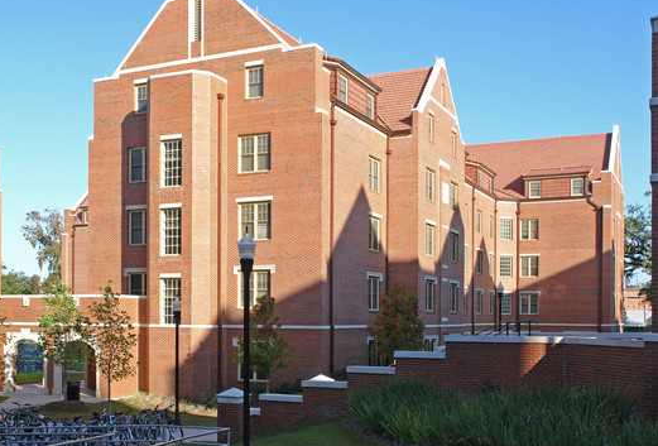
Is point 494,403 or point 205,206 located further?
point 205,206

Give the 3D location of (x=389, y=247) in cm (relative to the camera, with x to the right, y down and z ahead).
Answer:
(325, 128, 4163)

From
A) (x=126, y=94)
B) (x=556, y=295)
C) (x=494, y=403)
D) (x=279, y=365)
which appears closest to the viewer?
(x=494, y=403)

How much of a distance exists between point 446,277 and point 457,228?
4.10m

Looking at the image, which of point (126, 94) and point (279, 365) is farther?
point (126, 94)

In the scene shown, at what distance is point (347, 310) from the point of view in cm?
3676

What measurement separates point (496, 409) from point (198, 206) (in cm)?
2261

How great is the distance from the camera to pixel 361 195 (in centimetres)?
3880

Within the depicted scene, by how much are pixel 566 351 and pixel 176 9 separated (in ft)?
88.9

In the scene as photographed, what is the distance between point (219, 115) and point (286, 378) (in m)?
12.6

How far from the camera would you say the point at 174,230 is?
3537cm

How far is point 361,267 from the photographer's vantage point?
38.5 metres

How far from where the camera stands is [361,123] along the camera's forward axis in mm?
39016

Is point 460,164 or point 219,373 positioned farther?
point 460,164

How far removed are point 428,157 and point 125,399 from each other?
2042 cm

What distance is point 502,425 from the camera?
1328 centimetres

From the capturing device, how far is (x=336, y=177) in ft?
117

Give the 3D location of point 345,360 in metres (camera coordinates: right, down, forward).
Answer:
(0.76, 6.43, 36.26)

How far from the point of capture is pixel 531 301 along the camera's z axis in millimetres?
64607

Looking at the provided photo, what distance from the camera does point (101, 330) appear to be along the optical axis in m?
34.7

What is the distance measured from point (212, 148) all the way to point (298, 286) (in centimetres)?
760

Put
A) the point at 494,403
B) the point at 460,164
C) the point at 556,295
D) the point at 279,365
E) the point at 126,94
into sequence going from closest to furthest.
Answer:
the point at 494,403
the point at 279,365
the point at 126,94
the point at 460,164
the point at 556,295

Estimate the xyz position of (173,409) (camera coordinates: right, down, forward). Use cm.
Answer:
(-653, 785, 3240)
